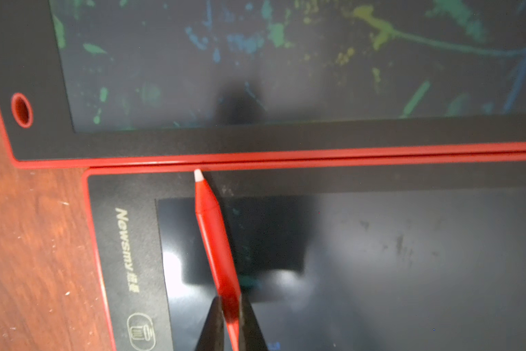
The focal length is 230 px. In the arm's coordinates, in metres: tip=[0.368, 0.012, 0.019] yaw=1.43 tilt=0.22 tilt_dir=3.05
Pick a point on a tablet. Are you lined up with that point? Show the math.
Tablet: pixel (404, 270)
Going straight down, the gripper lands at: (236, 304)
Offset right in the image ≈ 0.067 m
Offset up in the image ≈ 0.019 m
Image right, in the arm's axes = (cos(yaw), sin(yaw)) = (cos(1.43), sin(1.43)) = (0.140, 0.990)
Image up, in the arm's axes = (-sin(yaw), cos(yaw)) = (-0.990, 0.140)
Move = offset right × image right + offset up × image up = 0.067 × (0.140, 0.990) + 0.019 × (-0.990, 0.140) = (-0.009, 0.069) m
Goal = tip + move = (0.368, 0.012) + (-0.009, 0.069) = (0.359, 0.081) m
Distance to move = √((-0.009)² + 0.069²) = 0.070 m
Lined up (within 0.02 m)? 0.070 ≥ 0.02, so no
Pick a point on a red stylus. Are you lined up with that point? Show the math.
Red stylus: pixel (207, 207)
Going straight down, the gripper lands at: (236, 304)
Offset right in the image ≈ -0.010 m
Offset up in the image ≈ 0.044 m
Image right, in the arm's axes = (cos(yaw), sin(yaw)) = (cos(1.43), sin(1.43)) = (0.140, 0.990)
Image up, in the arm's axes = (-sin(yaw), cos(yaw)) = (-0.990, 0.140)
Move = offset right × image right + offset up × image up = -0.010 × (0.140, 0.990) + 0.044 × (-0.990, 0.140) = (-0.045, -0.004) m
Goal = tip + move = (0.368, 0.012) + (-0.045, -0.004) = (0.323, 0.008) m
Distance to move = √((-0.045)² + (-0.004)²) = 0.045 m
Lined up (within 0.02 m)? 0.045 ≥ 0.02, so no
